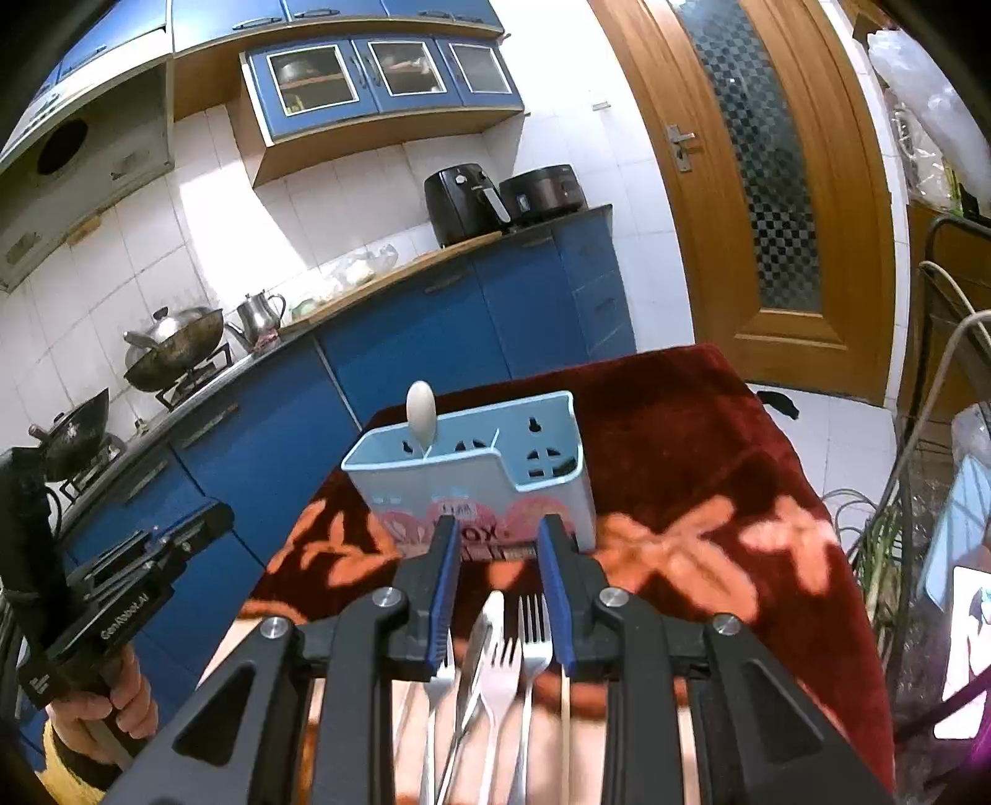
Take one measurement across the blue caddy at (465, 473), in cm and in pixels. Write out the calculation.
Real size: about 12.5 cm
Edges: (454, 411), (480, 558)
Apparent size = sqrt((480 - 454)^2 + (558 - 411)^2) = 149 px
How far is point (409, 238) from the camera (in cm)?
131.5
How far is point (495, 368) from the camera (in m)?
1.07
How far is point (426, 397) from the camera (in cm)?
31.4
